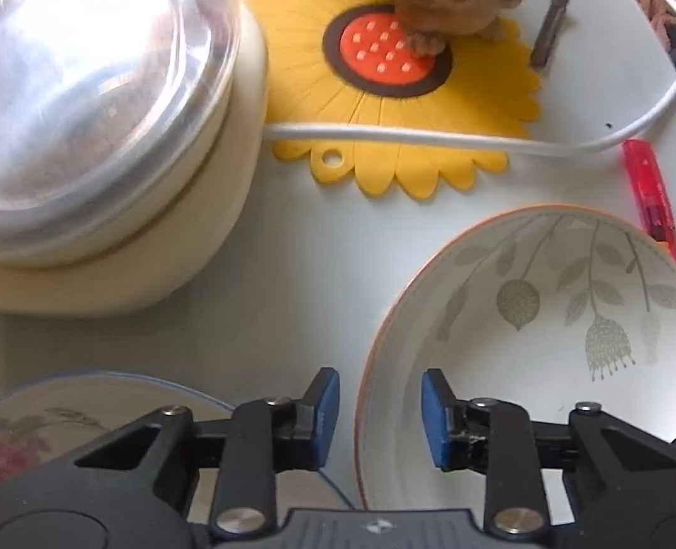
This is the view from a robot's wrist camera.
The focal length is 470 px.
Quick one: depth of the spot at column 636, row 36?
About 26.3 cm
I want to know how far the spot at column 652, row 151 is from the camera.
About 22.5 cm
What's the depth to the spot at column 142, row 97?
About 13.3 cm
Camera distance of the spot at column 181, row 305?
About 18.1 cm
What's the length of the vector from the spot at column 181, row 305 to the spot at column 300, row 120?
About 9.3 cm
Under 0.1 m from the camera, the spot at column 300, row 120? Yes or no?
No
